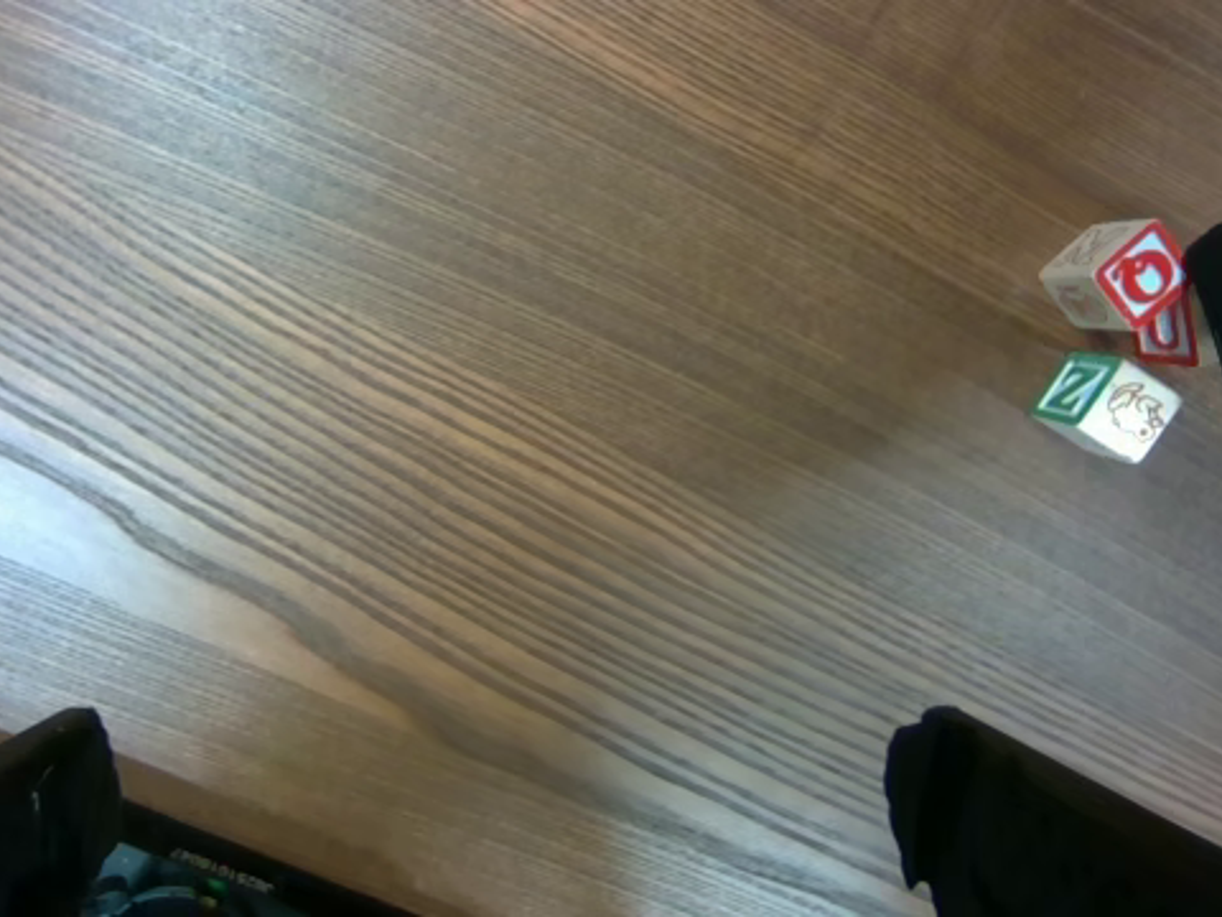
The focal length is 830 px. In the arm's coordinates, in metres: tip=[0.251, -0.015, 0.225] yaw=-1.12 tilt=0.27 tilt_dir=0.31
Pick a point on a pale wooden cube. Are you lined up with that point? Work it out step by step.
Pale wooden cube: pixel (1106, 406)
Going straight down, the gripper lands at: (489, 433)
Error right in the picture ≈ 0.230 m
Error up in the picture ≈ 0.016 m
Picture right, in the arm's axes = (cos(yaw), sin(yaw)) = (cos(-1.12), sin(-1.12)) = (0.436, -0.900)
Picture up, in the arm's axes = (-sin(yaw), cos(yaw)) = (0.900, 0.436)
Move = error right × picture right + error up × picture up = 0.230 × (0.436, -0.900) + 0.016 × (0.900, 0.436) = (0.115, -0.200) m
Goal = tip + move = (0.251, -0.015) + (0.115, -0.200) = (0.366, -0.215) m
Distance to move = √(0.115² + (-0.200)²) = 0.231 m
Lined up (within 0.02 m)? 0.231 ≥ 0.02, so no
